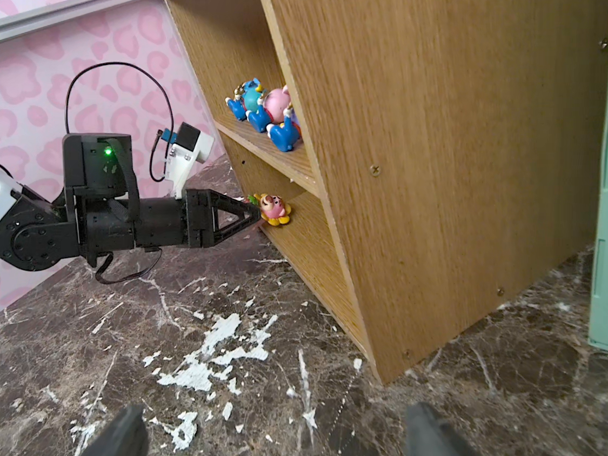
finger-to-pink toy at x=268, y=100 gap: 0.281 m.
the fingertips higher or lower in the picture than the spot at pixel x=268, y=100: Lower.
